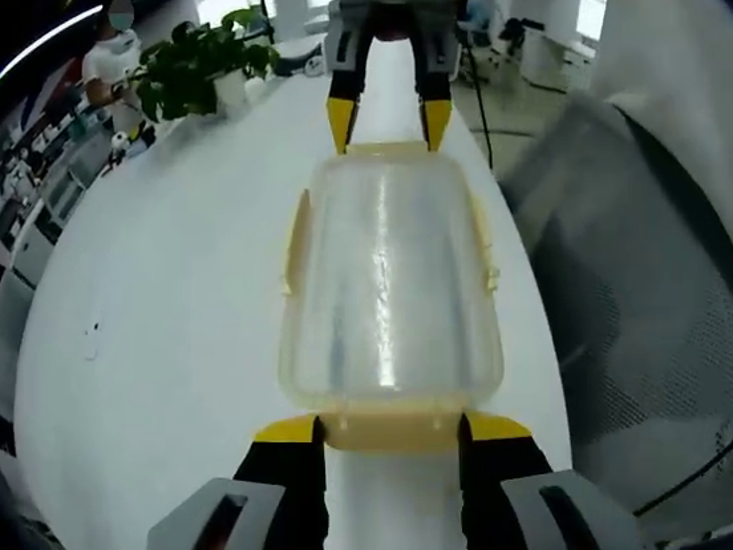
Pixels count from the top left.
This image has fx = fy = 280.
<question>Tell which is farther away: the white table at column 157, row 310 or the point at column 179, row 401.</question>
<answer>the white table at column 157, row 310</answer>
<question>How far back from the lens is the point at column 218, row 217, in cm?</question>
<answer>approximately 35.2 centimetres</answer>
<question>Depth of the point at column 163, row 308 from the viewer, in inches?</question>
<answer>approximately 11.0 inches</answer>
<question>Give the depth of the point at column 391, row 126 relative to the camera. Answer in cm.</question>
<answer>approximately 42.9 centimetres</answer>
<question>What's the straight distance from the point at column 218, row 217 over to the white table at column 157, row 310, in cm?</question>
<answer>approximately 15.2 centimetres</answer>
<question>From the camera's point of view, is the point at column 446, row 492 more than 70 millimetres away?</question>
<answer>yes</answer>
